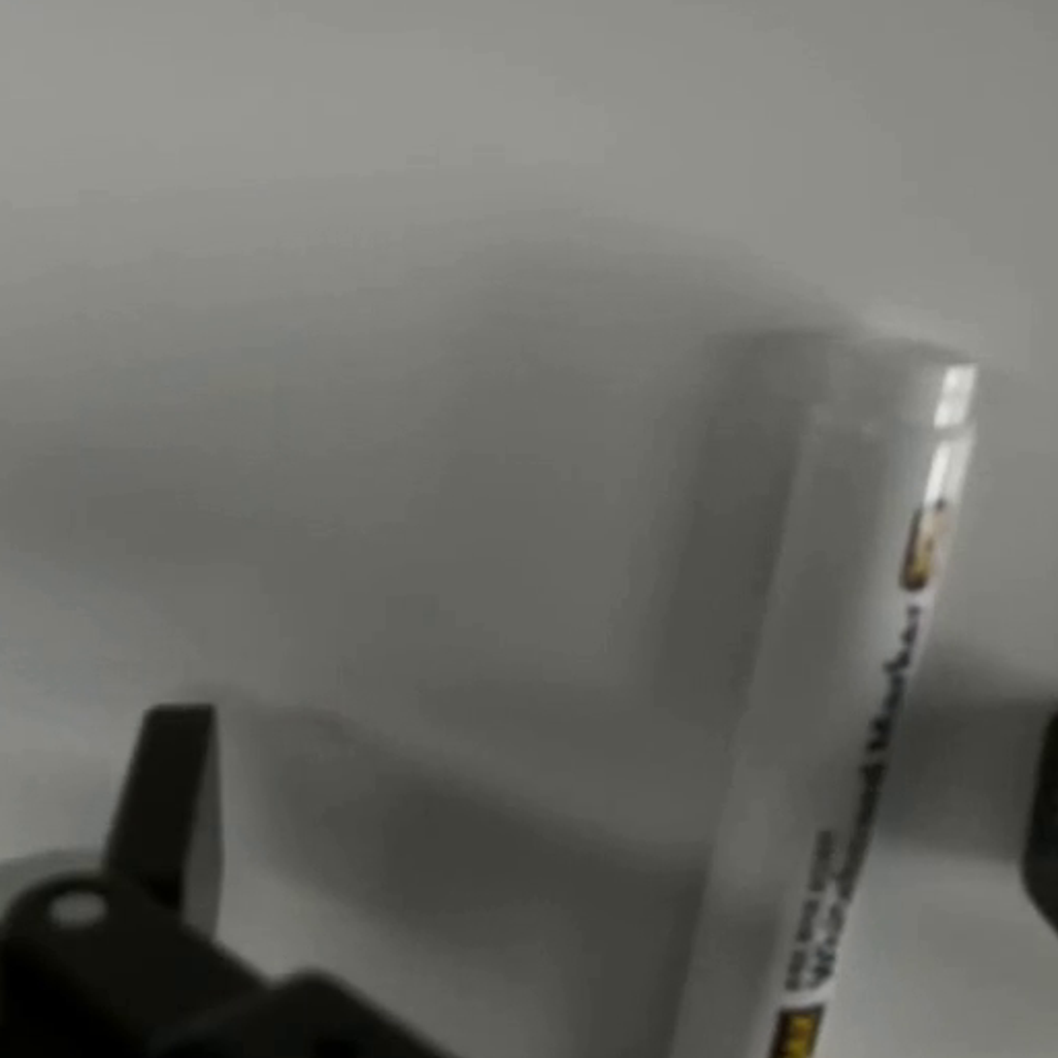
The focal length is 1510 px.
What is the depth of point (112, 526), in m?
0.17
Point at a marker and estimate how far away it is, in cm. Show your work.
Position in the image: (885, 440)
Edges: (746, 704), (895, 735)
Size in pixels = sqrt((895 - 746)^2 + (735 - 704)^2) = 152 px
Physical size ≈ 1.5 cm
Distance from the camera = focal length * physical size / size in pixels = 1510 * 1.5 / 152 = 14.9 cm
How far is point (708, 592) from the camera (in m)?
0.16
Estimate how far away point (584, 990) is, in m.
0.18
